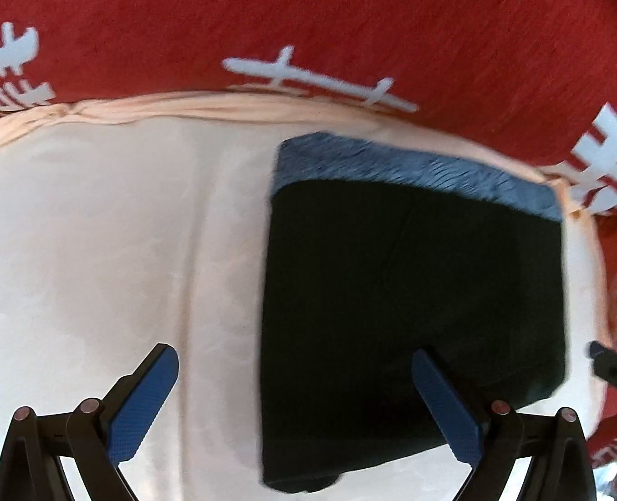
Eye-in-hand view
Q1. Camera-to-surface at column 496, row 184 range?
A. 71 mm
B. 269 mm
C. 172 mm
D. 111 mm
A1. C

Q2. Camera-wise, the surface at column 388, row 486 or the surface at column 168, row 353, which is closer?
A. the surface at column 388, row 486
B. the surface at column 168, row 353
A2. B

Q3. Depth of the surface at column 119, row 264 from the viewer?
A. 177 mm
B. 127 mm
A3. A

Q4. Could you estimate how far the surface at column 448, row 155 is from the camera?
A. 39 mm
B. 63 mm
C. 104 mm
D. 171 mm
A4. D

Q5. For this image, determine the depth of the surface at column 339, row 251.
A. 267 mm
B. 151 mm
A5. B

